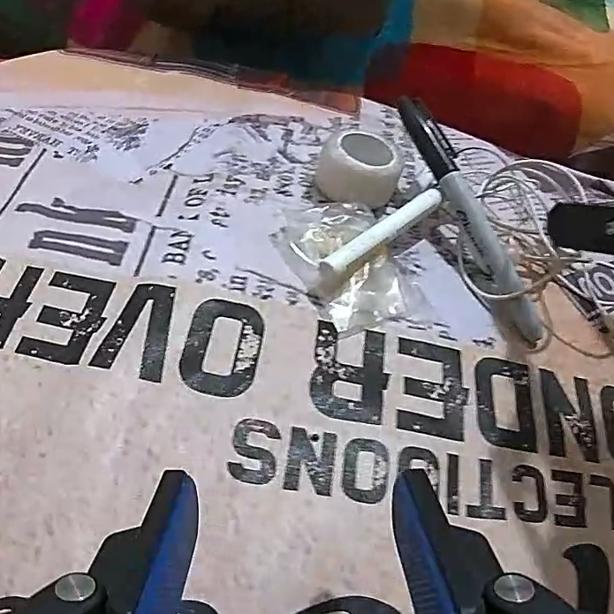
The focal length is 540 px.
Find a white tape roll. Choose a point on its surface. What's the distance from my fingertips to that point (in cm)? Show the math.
Where the fingertips would meet: pixel (295, 490), depth ~ 13.1 cm
White tape roll: pixel (361, 168), depth ~ 23.0 cm
Ahead = object depth - fingertip depth = 23.0 - 13.1 = 9.9 cm
Right of the fingertips ~ 2.9 cm
Down from the fingertips ~ -11.5 cm
Straight-line distance = sqrt(ahead**2 + right**2 + down**2) = sqrt(9.9**2 + 2.9**2 + (-11.5)**2) = 15.4 cm
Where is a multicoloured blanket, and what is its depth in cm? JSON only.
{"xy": [538, 60], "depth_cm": 35.8}
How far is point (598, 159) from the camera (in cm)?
37.2
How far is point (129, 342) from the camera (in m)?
0.187
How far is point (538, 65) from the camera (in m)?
0.358
